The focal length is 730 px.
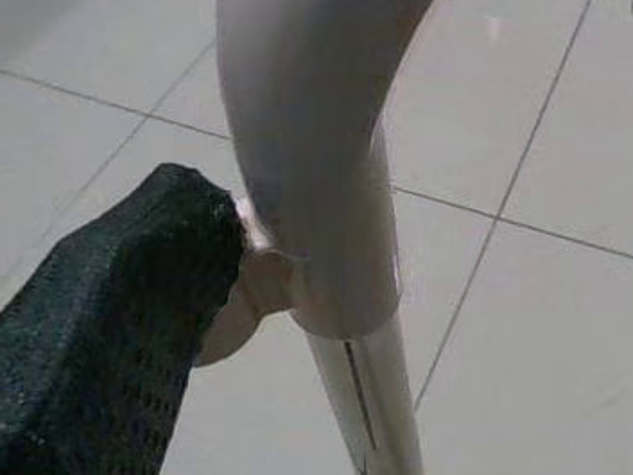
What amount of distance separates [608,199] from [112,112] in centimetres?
70.7

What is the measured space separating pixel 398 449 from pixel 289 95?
113 mm

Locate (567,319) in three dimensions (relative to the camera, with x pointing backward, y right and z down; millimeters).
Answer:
(-773, 269, 89)

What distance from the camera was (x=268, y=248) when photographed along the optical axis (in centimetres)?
10.3

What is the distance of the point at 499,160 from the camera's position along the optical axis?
907 millimetres

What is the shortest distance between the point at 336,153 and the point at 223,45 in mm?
18

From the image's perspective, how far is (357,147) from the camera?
89mm

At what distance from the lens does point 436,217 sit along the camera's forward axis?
87.7cm

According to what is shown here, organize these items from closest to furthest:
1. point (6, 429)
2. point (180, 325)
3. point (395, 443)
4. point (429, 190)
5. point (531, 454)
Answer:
point (6, 429) → point (180, 325) → point (395, 443) → point (531, 454) → point (429, 190)

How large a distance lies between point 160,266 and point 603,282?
783mm

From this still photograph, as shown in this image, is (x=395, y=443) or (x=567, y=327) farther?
(x=567, y=327)

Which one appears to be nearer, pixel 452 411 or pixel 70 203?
pixel 452 411

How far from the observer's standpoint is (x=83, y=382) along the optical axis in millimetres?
68

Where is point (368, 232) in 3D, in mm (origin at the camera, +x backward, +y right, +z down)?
(-106, 8, -1)

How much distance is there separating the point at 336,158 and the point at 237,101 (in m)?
0.014

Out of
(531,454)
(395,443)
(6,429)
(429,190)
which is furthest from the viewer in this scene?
(429,190)

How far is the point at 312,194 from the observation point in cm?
9.5

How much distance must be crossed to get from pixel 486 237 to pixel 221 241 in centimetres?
78.5

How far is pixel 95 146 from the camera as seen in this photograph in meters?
1.056

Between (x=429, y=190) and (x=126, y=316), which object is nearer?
(x=126, y=316)

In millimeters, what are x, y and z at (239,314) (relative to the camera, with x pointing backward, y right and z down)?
(-107, -11, 11)

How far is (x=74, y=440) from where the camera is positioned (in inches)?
2.66

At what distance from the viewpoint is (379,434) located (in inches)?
6.49
